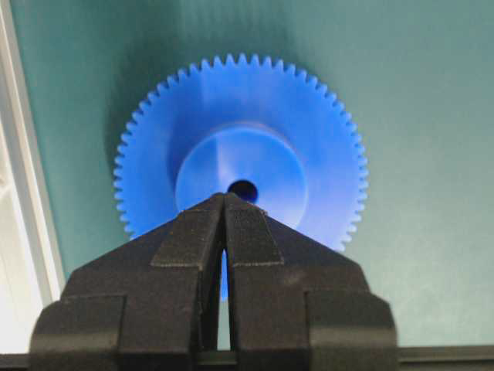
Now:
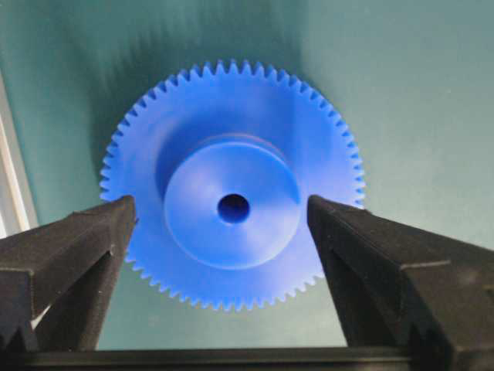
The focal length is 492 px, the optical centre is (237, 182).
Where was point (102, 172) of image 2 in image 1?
[116, 160]
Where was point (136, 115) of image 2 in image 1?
[149, 104]
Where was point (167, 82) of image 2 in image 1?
[180, 72]
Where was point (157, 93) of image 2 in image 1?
[170, 82]
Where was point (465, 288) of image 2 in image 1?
on the gripper
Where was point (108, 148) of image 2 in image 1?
[122, 137]
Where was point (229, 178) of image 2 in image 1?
[239, 165]
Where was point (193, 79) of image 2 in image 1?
[204, 70]
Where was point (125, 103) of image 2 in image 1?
[139, 96]
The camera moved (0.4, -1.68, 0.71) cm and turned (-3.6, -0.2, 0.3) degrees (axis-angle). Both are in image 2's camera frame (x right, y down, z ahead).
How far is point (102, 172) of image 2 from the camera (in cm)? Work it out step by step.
Match in image 1: (116, 160)
Lens distortion: small
With the camera's turn undone = (116, 160) rotated by (3.6, 0.2, -0.3) degrees = (117, 130)
Disparity in y = 130 - 172 = -42 px
Pixels from centre = 130 - 182 = -52 px
Depth = (focal length × move down - pixels from centre × move ahead) / disparity = (492 × (-1.68) - (-52) × 0.71) / (-42) = (-826.56 - (-36.92)) / (-42) = -789.64 / (-42) = 18.8 cm
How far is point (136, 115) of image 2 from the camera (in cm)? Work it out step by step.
Match in image 1: (149, 104)
Lens distortion: small
With the camera's turn undone = (149, 104) rotated by (3.6, 0.2, -0.3) degrees = (149, 72)
Disparity in y = 72 - 115 = -43 px
Pixels from centre = 72 - 182 = -110 px
Depth = (focal length × move down - pixels from centre × move ahead) / disparity = (492 × (-1.68) - (-110) × 0.71) / (-43) = (-826.56 - (-78.1)) / (-43) = -748.46 / (-43) = 17.4 cm
